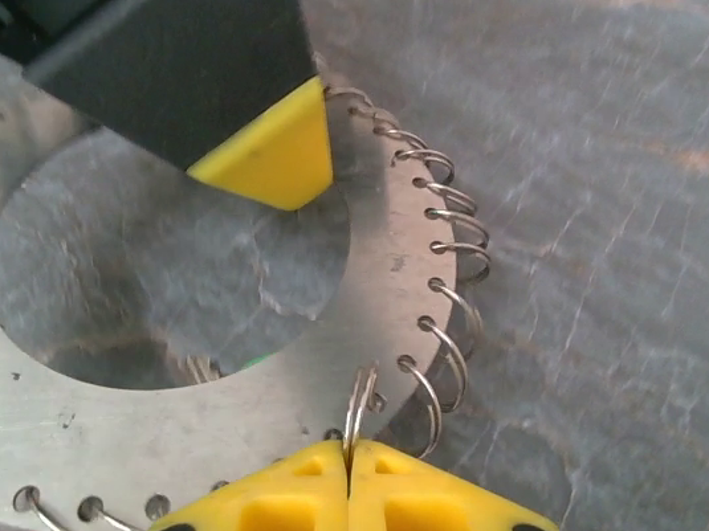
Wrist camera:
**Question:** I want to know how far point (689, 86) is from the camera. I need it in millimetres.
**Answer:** 211 mm, roughly.

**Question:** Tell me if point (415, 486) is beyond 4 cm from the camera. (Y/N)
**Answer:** Y.

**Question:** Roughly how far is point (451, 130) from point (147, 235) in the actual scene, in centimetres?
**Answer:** Around 11.8 cm.

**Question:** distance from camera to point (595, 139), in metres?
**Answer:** Approximately 0.195 m.

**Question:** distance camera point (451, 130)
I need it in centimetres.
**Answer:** 20.1 cm from the camera.

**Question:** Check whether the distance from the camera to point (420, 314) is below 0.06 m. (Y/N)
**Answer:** N.

